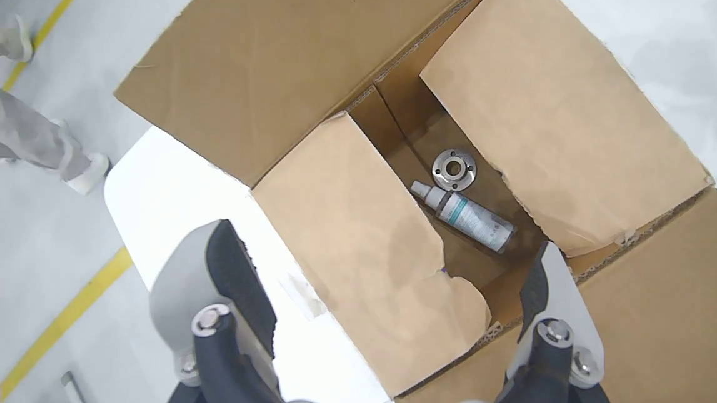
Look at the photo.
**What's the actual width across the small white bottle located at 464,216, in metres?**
Best guess: 0.040m.

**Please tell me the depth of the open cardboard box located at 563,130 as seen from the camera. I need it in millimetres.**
That's 238mm.

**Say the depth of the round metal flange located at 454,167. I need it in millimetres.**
The depth is 396mm.

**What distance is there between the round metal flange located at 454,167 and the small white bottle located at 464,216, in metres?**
About 0.075m, straight-line.

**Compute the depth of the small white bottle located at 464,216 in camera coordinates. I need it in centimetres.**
The depth is 36.1cm.

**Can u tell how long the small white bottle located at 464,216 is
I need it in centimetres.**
Estimated 13.8cm.

